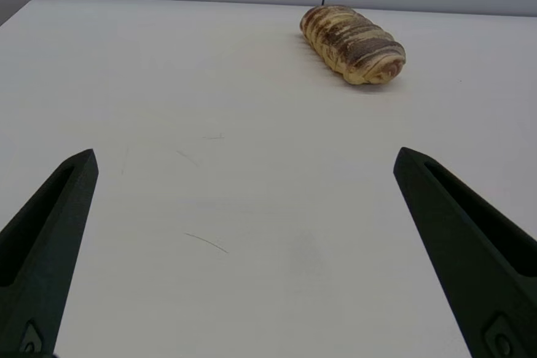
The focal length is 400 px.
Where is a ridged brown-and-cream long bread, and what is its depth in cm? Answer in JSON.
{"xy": [359, 50], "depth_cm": 39.3}
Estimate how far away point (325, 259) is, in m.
0.243
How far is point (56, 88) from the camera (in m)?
0.385
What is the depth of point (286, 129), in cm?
34.6
